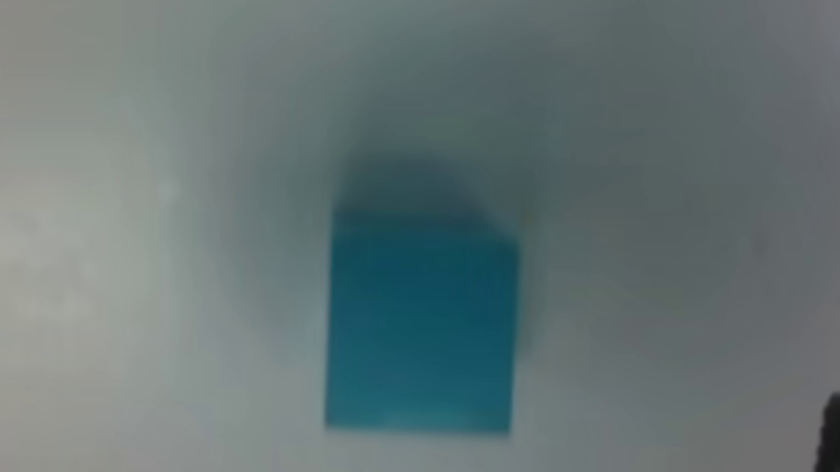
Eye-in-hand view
Q1. Is my hand over to the right of the blue block located at [424, 290]?
(a) Yes
(b) No
A1. (b)

Q2. Along the gripper's pointing axis, does a displacement of 7 cm bring the fingertips beyond the plane level with the blue block located at [424, 290]?
(a) Yes
(b) No
A2. (b)

